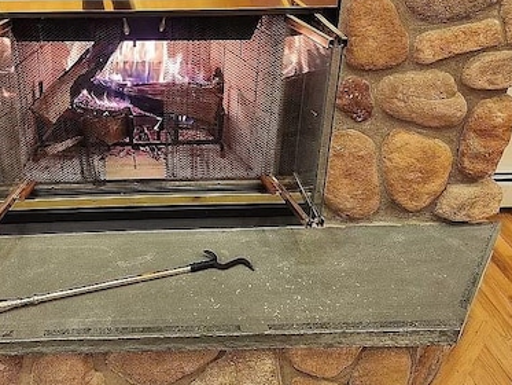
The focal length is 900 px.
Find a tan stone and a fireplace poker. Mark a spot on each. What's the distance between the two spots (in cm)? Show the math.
Tan stone: at (158, 366), depth: about 202.6 cm
Fireplace poker: at (105, 285), depth: about 209.3 cm
Difference in the image plane: about 20.8 cm
Depth difference = 209.3 - 202.6 = 6.7 cm
Total distance = sqrt(difference in the image plane^2 + depth difference^2) = sqrt(20.8^2 + 6.7^2) = 21.9 cm
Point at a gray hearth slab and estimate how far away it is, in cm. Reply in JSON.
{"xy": [136, 316], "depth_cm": 201.0}
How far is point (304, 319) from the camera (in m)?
2.006
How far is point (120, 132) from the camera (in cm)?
238.7
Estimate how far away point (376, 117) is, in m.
2.212
